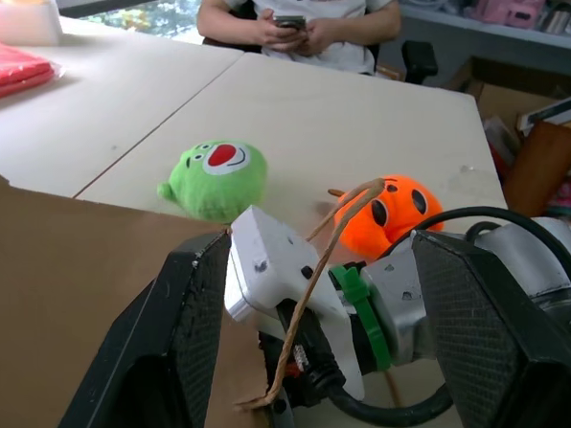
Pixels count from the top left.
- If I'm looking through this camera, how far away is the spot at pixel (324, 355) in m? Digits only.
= 0.140
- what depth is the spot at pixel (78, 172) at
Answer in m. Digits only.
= 0.359
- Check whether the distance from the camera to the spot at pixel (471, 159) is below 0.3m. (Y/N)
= N
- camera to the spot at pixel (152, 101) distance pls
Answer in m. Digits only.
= 0.501
